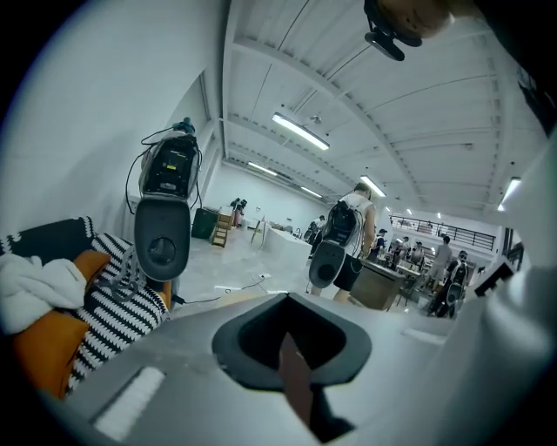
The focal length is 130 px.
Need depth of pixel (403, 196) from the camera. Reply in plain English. The range from the camera to pixel (403, 196) is 292.4 cm.
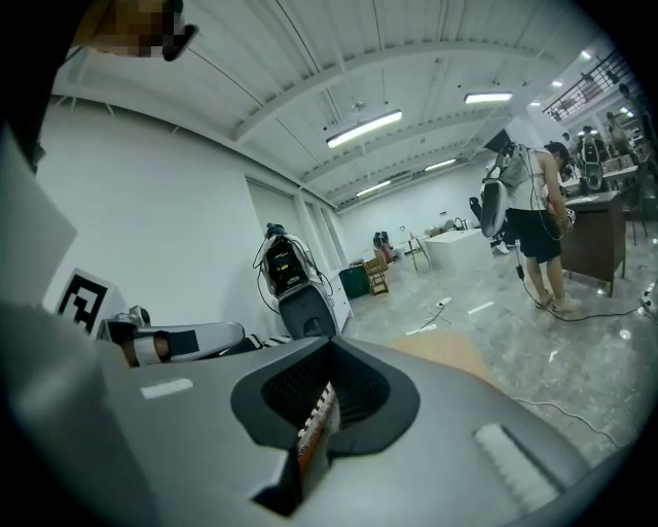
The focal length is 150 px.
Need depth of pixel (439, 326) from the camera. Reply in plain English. The range from the camera to pixel (439, 326) is 123.1 cm.
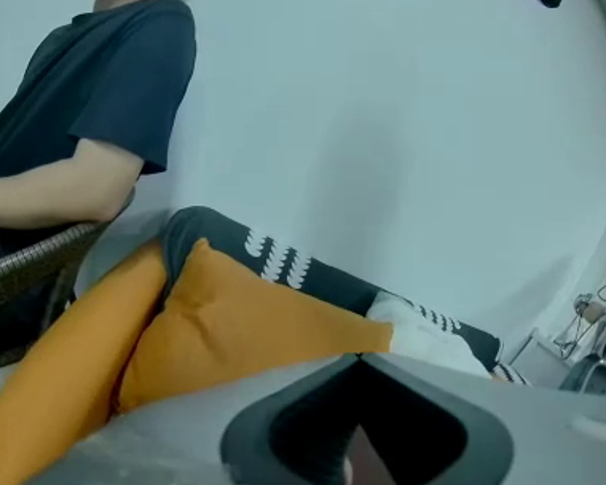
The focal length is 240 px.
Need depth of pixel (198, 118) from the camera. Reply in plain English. The range from the camera to pixel (198, 118) is 50.7 cm.
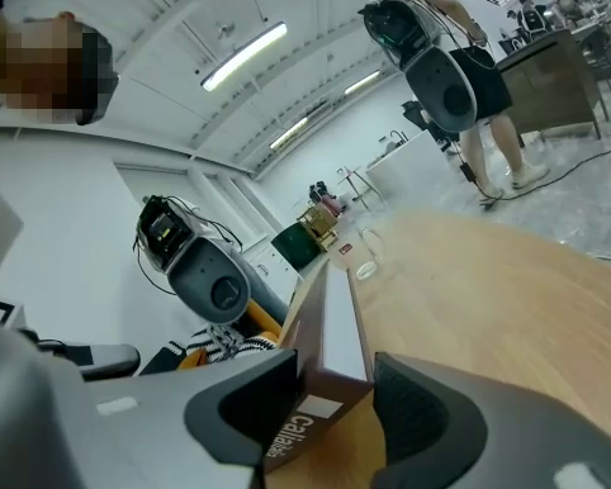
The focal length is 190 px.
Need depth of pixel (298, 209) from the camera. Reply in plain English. The range from the camera to pixel (298, 209) is 288.5 cm.
